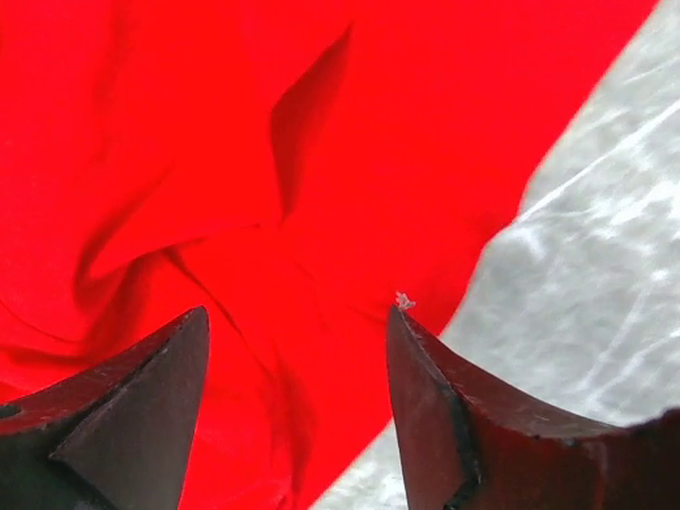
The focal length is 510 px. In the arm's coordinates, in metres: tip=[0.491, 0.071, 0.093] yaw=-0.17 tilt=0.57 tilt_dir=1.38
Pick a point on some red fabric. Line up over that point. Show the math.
Red fabric: pixel (290, 136)
Where the gripper would land: (300, 249)
Error right in the picture ≈ -0.003 m
Error up in the picture ≈ 0.046 m
Picture right, in the arm's axes = (cos(yaw), sin(yaw)) = (cos(-0.17), sin(-0.17)) = (0.986, -0.169)
Picture up, in the arm's axes = (-sin(yaw), cos(yaw)) = (0.169, 0.986)
Move = error right · picture right + error up · picture up = -0.003 · (0.986, -0.169) + 0.046 · (0.169, 0.986) = (0.005, 0.046) m
Target = tip + move = (0.491, 0.071) + (0.005, 0.046) = (0.496, 0.117) m
Length of the move = √(0.005² + 0.046²) = 0.046 m
Lined up already (within 0.02 m)? 0.046 ≥ 0.02, so no
